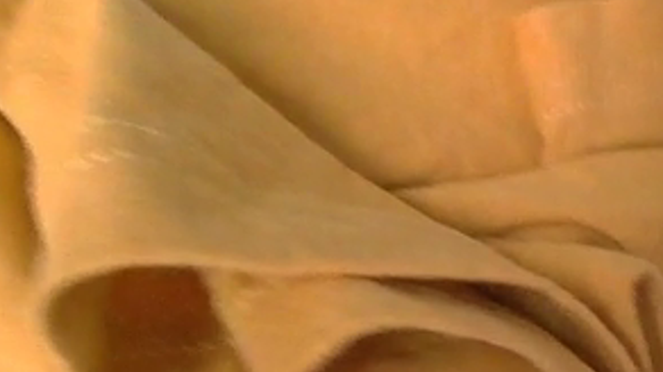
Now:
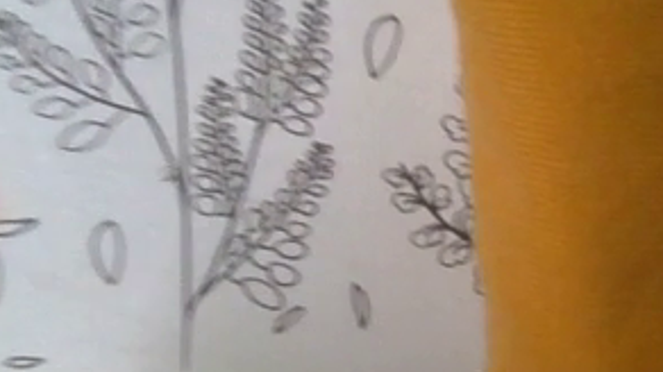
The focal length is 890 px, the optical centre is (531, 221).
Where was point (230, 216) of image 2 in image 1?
out of view
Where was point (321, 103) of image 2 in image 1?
out of view
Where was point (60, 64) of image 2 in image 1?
out of view
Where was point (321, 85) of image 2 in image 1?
out of view
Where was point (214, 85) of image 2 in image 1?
out of view
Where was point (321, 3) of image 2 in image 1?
out of view
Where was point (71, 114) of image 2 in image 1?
out of view
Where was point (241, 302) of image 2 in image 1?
out of view
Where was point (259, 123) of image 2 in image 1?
out of view
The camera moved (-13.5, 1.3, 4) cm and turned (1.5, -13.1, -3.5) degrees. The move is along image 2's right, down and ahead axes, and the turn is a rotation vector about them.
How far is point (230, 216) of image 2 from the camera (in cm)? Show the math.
In image 1: out of view, so can't triangulate
Depth ≈ 9.6 cm
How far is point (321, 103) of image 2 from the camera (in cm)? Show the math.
In image 1: out of view, so can't triangulate
Depth ≈ 9.8 cm
